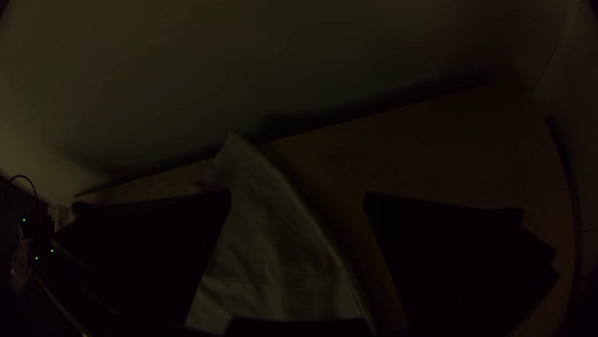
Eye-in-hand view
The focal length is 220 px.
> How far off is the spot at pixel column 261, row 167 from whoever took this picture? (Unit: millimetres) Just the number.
226
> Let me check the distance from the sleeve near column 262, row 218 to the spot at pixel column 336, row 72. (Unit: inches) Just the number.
6
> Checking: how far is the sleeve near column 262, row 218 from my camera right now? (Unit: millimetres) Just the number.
202
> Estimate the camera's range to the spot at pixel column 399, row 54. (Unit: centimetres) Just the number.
19
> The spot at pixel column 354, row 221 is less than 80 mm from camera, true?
No.
